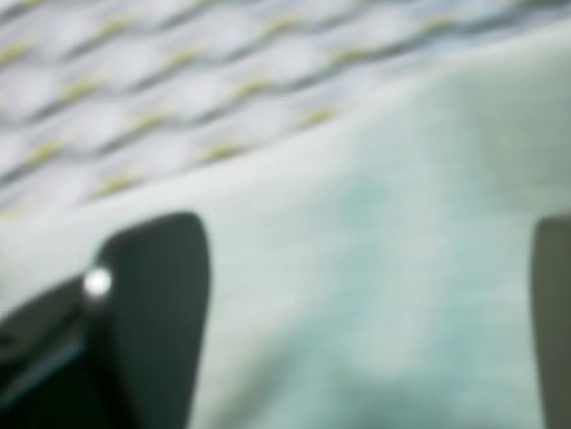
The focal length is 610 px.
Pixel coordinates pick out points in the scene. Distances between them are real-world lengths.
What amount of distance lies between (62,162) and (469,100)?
136mm

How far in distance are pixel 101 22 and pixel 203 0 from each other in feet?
0.118

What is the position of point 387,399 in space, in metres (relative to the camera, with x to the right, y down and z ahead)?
(0.031, 0.055, 0.174)

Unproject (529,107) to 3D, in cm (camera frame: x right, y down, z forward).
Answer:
(8.0, -3.5, 19.4)

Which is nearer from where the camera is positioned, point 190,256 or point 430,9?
point 190,256

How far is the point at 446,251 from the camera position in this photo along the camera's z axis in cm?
18.3

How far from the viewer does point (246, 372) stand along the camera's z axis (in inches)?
7.27

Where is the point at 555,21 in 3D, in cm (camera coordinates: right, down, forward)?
(9.2, -6.5, 20.3)

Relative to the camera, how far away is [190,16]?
228 mm

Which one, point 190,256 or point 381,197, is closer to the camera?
point 190,256

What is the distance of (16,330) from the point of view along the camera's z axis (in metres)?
0.081

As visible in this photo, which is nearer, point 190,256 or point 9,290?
point 190,256

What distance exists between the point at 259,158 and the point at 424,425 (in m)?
0.100

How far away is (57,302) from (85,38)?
16.4 cm

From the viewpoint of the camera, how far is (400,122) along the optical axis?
201 millimetres

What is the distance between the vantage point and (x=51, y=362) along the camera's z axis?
0.252 ft

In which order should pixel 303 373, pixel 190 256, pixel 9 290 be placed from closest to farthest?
pixel 190 256, pixel 303 373, pixel 9 290

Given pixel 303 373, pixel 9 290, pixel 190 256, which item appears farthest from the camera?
pixel 9 290

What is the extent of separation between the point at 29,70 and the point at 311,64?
3.80 inches

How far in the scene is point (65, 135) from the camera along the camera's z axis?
221mm

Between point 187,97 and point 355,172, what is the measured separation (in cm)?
6.4

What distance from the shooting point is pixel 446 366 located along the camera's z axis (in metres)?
0.173

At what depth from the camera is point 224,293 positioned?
193mm
